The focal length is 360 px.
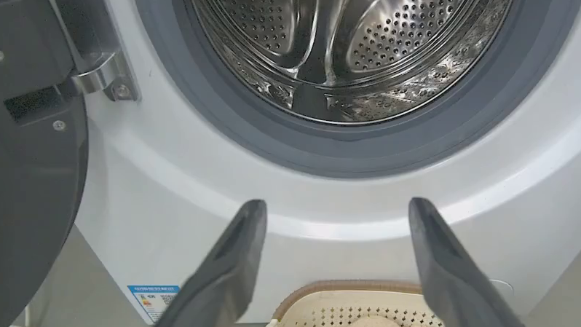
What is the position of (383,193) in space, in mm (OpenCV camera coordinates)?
(100, 33, 383)

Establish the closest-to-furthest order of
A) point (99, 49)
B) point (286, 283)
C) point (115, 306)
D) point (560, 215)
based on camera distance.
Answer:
point (99, 49) < point (560, 215) < point (286, 283) < point (115, 306)

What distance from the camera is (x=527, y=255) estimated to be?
406 millimetres

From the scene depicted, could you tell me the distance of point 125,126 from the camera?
35.1cm

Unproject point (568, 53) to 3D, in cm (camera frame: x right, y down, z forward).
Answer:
(23.4, -9.5, 27.2)

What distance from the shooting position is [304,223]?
413 millimetres

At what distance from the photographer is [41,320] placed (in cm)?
62.0

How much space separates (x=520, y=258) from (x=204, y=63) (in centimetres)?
42.9

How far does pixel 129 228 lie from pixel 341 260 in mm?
242

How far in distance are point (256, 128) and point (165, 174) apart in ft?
0.343

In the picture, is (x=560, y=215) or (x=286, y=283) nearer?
(x=560, y=215)

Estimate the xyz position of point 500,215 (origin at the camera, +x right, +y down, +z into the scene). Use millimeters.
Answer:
(232, 57, 364)

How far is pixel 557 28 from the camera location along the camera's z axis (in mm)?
258

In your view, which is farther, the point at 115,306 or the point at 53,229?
the point at 115,306

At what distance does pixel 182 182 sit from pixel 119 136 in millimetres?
70

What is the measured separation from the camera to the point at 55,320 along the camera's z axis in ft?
2.029

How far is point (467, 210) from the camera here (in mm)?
372

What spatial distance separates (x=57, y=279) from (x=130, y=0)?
587 millimetres

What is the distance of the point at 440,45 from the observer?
2.068 feet

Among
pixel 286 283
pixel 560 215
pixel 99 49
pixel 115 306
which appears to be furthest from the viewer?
pixel 115 306

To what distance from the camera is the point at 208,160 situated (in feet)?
1.234

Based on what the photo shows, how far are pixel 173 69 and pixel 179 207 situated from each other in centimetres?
14.8

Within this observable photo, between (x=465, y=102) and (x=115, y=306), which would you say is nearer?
(x=465, y=102)
